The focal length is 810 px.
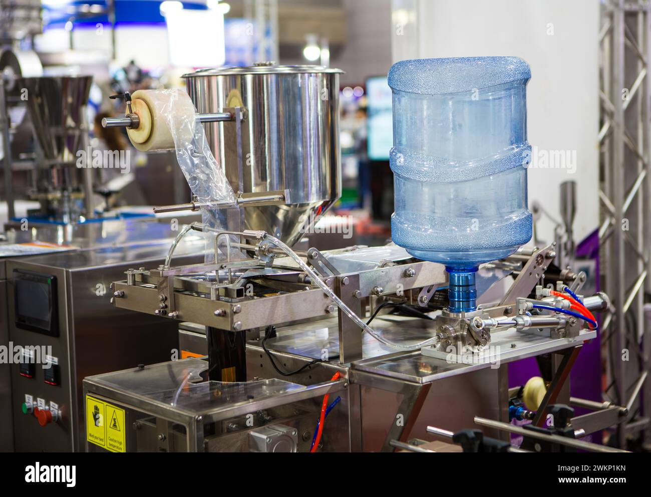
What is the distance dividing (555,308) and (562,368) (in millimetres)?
229

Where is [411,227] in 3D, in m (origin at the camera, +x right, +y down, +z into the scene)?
(0.21, -0.05, 1.98)

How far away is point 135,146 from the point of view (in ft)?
6.53

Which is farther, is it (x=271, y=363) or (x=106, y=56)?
(x=106, y=56)

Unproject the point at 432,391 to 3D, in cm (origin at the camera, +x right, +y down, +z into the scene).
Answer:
(28, 37, 208)

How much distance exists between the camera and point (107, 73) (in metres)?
8.06

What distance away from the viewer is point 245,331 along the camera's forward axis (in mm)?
2141

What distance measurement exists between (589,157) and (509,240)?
2.48 metres

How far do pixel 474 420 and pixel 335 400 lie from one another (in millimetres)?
340

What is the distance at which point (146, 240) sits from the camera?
3.21 meters

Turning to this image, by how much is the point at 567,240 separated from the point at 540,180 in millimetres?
350

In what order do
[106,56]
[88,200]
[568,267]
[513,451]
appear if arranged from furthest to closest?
[106,56] > [88,200] > [568,267] > [513,451]

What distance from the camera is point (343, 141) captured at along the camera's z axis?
49.4ft

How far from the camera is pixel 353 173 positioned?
48.0 ft

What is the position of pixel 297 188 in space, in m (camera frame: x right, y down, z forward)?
(-0.08, -0.16, 2.19)

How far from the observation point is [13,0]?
31.1 feet

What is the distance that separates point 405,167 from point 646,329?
2.81 metres

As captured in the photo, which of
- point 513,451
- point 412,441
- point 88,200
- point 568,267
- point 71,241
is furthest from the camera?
point 88,200

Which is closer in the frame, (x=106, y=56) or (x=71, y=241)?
(x=71, y=241)

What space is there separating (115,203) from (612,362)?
10.3ft

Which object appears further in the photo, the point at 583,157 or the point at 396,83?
the point at 583,157

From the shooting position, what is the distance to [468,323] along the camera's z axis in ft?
6.29

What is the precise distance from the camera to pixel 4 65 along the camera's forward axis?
4406 millimetres
